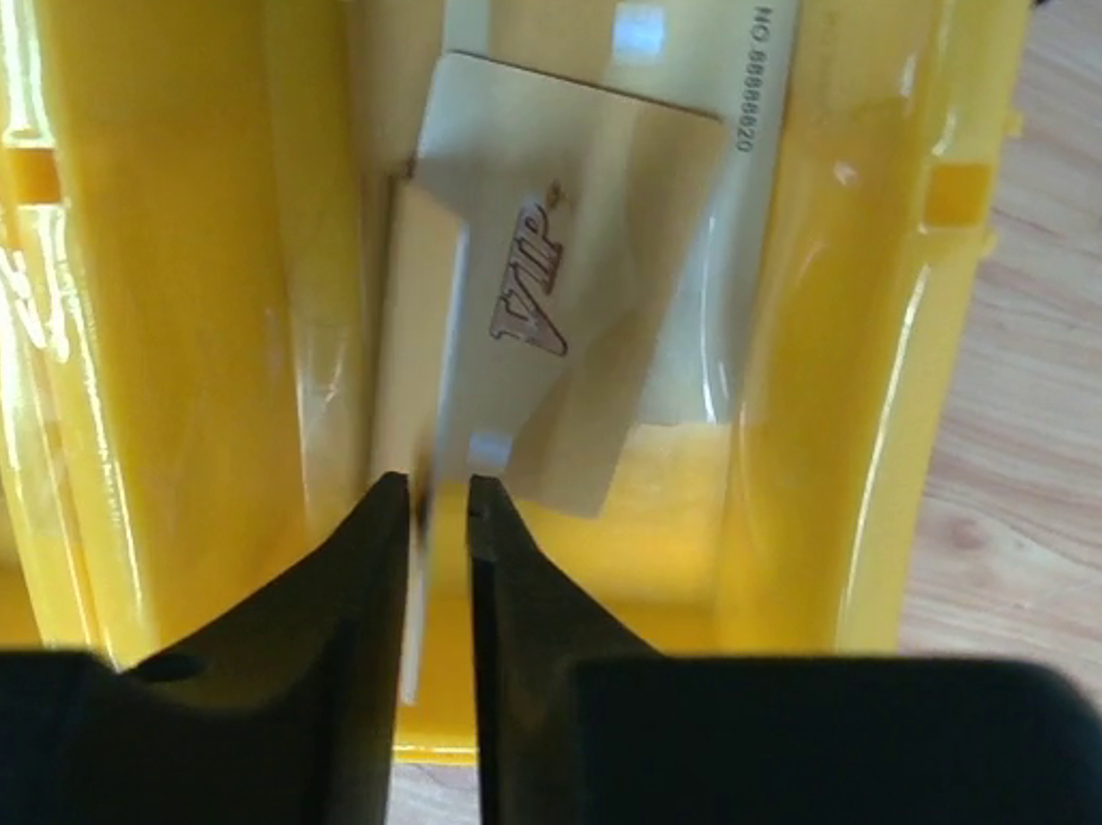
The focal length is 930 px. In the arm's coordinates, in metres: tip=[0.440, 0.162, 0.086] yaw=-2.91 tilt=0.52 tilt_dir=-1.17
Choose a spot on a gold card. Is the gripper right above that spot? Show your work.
Gold card: pixel (421, 341)
Spot straight below the gripper: (465, 414)
Gap right in the image ~ -0.007 m
Gap up in the image ~ 0.017 m
Image right, in the arm's axes = (cos(yaw), sin(yaw)) = (cos(-2.91), sin(-2.91)) = (-0.973, -0.230)
Image up, in the arm's axes = (-sin(yaw), cos(yaw)) = (0.230, -0.973)
Move = gap right * image right + gap up * image up = -0.007 * (-0.973, -0.230) + 0.017 * (0.230, -0.973) = (0.011, -0.015) m
Target = tip + move = (0.440, 0.162) + (0.011, -0.015) = (0.451, 0.147) m
Length of the move = sqrt(0.011**2 + (-0.015)**2) = 0.019 m
Lined up (within 0.02 m)? 0.019 < 0.02, so yes
